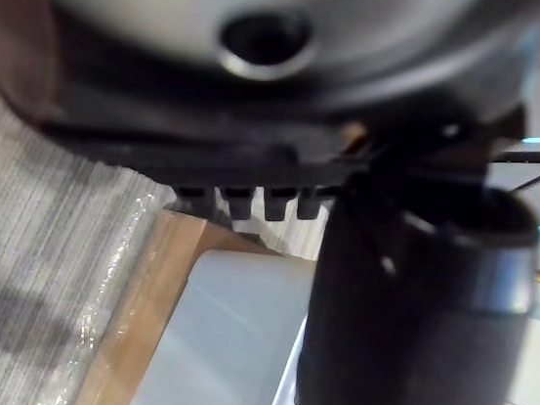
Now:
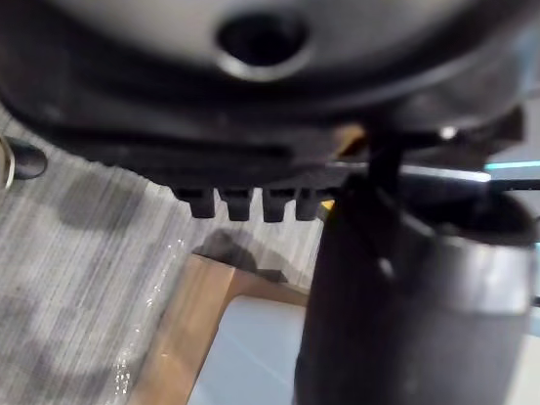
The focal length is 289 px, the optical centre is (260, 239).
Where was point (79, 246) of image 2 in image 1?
[35, 190]
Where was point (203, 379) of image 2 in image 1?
[172, 327]
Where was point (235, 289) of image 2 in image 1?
[206, 242]
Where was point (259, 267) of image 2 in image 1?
[235, 229]
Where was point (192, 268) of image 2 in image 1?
[163, 223]
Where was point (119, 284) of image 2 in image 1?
[82, 235]
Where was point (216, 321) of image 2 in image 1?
[185, 274]
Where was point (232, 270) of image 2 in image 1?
[203, 223]
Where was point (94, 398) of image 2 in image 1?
[57, 353]
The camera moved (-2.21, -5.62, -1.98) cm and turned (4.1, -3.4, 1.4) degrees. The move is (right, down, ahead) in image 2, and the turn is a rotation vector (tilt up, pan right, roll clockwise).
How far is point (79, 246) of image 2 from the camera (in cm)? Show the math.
Match in image 1: (35, 190)
Lens distortion: small
Corrected for the turn = (35, 190) rotated by (-4.1, 3.4, -1.4) degrees = (62, 218)
Parallax in y = 218 − 246 = -28 px
Pixels from centre = 218 − 239 = -21 px
Depth = (focal length × move down − pixels from centre × move ahead) ÷ parallax = (289 × (-5.62) − (-21) × (-1.98)) ÷ (-28) = (-1624.18 − 41.58) ÷ (-28) = -1665.76 ÷ (-28) = 59.5 cm
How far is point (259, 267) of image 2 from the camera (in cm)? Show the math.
Match in image 1: (235, 229)
Lens distortion: small
Corrected for the turn = (235, 229) rotated by (-4.1, 3.4, -1.4) degrees = (252, 250)
Parallax in y = 250 − 267 = -17 px
Pixels from centre = 250 − 239 = 11 px
Depth = (focal length × move down − pixels from centre × move ahead) ÷ parallax = (289 × (-5.62) − 11 × (-1.98)) ÷ (-17) = (-1624.18 − (-21.78)) ÷ (-17) = -1602.4 ÷ (-17) = 94.3 cm
